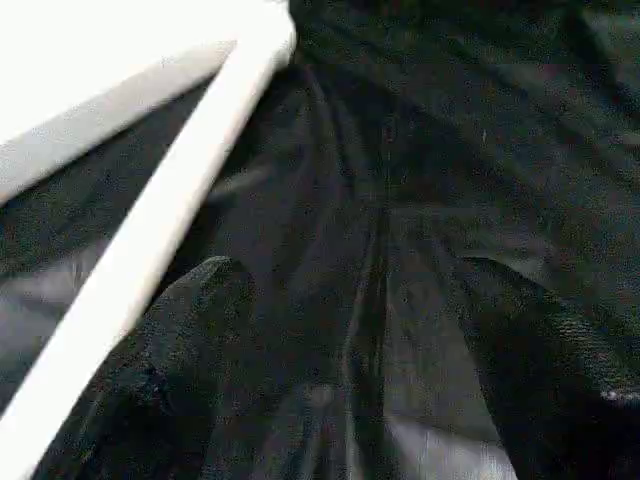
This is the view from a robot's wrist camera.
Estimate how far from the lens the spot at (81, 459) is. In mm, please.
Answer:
53 millimeters
